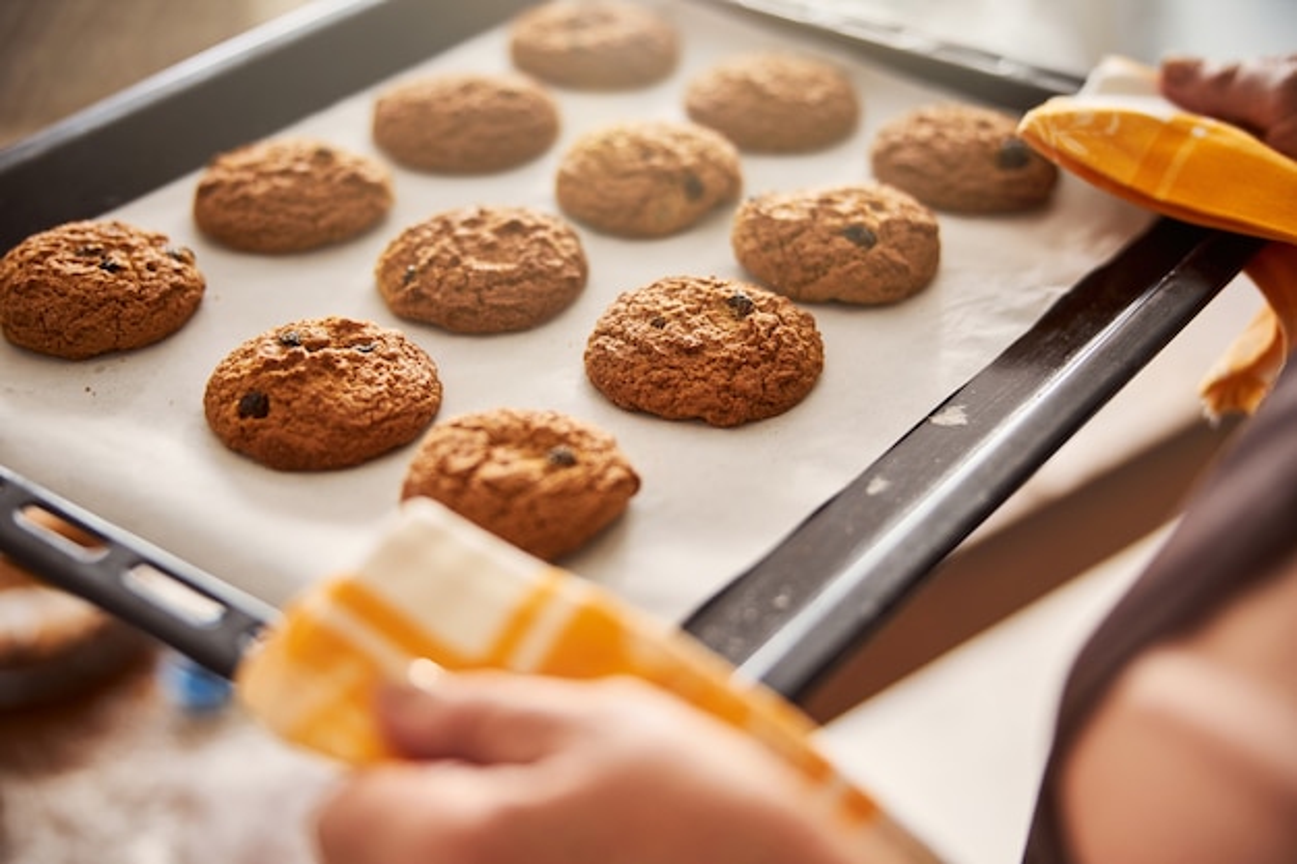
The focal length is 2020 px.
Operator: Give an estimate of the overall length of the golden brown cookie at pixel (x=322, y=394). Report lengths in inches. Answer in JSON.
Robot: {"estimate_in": 3}
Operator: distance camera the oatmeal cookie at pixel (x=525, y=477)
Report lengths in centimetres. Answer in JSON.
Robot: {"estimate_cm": 55}
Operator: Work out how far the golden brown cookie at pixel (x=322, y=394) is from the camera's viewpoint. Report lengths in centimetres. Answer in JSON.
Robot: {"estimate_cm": 61}
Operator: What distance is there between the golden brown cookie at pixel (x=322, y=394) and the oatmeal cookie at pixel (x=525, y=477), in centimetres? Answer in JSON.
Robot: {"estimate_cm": 9}
